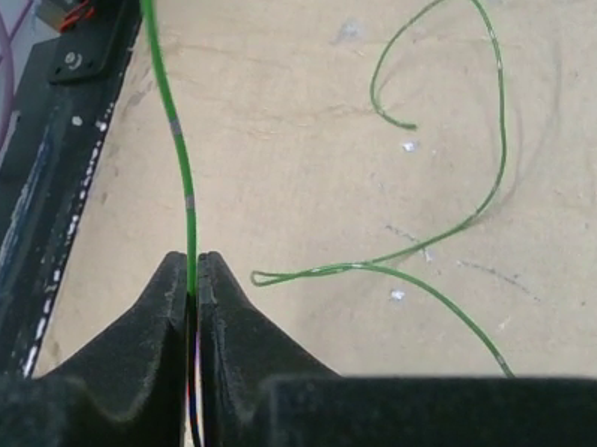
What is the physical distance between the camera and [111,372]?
0.256 ft

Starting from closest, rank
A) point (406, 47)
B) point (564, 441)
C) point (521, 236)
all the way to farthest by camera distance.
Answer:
1. point (564, 441)
2. point (521, 236)
3. point (406, 47)

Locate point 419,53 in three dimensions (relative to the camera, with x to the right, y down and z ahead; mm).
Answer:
(58, -84, 330)

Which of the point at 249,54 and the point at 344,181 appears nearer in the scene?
the point at 344,181

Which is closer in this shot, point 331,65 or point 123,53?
point 331,65

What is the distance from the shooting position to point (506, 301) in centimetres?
26.8

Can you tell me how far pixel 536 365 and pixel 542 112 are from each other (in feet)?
0.343

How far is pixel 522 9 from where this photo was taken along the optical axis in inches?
12.18

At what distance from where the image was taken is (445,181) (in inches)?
11.76

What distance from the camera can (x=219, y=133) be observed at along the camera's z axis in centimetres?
38.4

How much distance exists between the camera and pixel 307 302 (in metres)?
0.312

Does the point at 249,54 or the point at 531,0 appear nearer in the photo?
the point at 531,0

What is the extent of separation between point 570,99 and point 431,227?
3.00 inches

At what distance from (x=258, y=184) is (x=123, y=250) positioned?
0.101m

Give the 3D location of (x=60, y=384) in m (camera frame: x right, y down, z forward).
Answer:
(-0.013, 0.009, 0.035)

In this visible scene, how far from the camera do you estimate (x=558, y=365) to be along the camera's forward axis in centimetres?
25.1

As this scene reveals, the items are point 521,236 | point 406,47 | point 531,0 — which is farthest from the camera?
point 406,47

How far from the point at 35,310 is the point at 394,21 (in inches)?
11.16

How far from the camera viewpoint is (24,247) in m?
0.438

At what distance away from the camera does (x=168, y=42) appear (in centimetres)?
44.3

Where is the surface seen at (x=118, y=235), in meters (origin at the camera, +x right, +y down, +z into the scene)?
(-0.113, 0.008, 0.398)

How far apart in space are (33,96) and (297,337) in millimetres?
327
